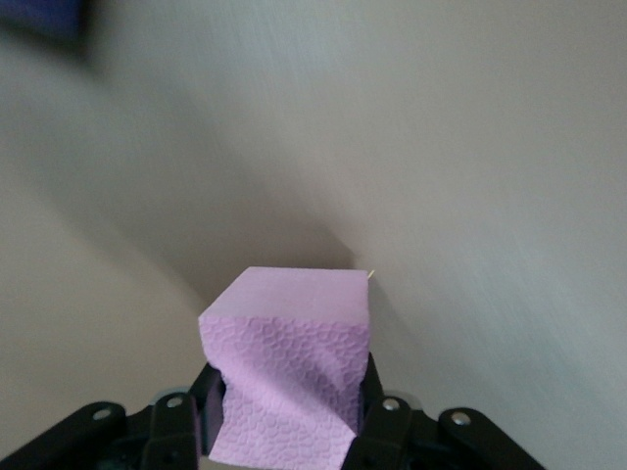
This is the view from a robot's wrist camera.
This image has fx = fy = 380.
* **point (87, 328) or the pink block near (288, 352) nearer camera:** The pink block near (288, 352)
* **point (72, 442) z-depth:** 0.095 metres
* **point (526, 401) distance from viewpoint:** 0.202 metres
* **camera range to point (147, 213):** 0.202 metres
